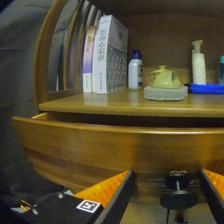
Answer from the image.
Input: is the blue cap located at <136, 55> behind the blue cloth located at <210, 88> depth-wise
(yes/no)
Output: Yes
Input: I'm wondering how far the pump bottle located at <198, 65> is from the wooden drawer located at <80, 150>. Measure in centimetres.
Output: 40.9 cm
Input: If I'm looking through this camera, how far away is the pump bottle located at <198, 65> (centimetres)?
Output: Roughly 34.8 cm.
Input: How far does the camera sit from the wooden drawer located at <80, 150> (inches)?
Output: Roughly 6.6 in.
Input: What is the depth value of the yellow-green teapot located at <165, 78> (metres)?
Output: 0.234 m, roughly.
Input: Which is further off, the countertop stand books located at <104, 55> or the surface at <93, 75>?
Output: Farther: the surface at <93, 75>
